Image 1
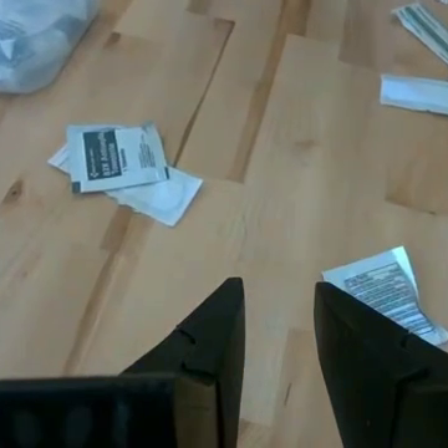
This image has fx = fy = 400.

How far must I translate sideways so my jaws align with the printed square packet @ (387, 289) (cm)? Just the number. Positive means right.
6.6
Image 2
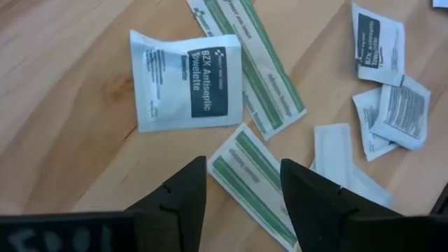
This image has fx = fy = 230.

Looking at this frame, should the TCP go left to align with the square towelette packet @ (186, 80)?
Yes
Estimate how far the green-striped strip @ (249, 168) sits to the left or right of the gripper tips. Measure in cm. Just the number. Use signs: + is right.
0.4
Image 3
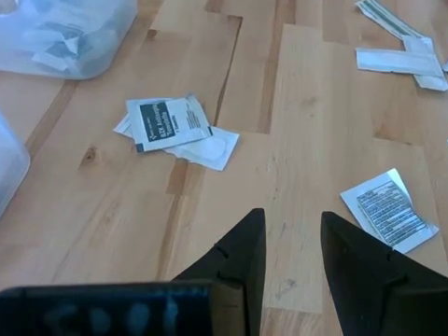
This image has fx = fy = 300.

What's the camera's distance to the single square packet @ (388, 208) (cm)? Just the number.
21.8
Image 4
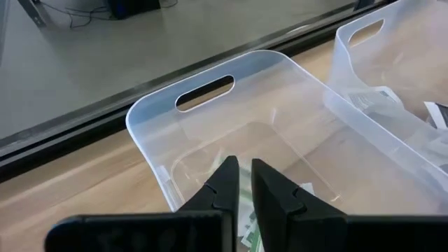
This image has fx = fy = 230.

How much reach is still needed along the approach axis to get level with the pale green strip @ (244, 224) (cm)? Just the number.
4.5
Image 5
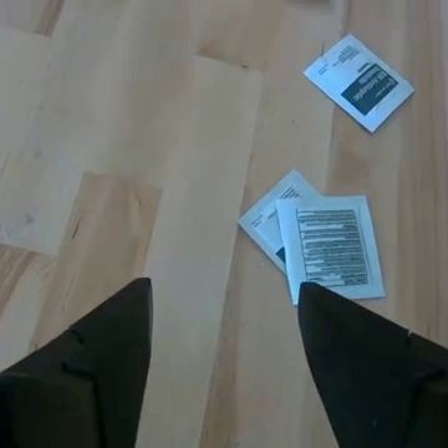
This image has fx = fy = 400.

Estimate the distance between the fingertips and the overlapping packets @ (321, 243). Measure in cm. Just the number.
12.2
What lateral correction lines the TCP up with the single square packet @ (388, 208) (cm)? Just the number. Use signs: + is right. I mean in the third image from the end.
7.6
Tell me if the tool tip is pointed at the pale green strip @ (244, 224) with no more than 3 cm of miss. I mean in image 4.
No
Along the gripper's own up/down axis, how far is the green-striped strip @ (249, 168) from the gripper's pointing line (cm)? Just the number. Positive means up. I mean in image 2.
-1.3
